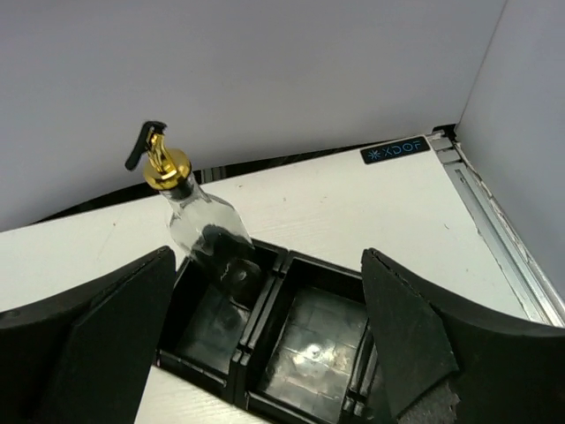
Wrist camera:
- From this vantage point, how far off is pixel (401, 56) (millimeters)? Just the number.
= 460
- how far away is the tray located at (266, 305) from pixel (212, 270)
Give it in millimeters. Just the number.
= 73
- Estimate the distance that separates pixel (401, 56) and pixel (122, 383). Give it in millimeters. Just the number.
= 492
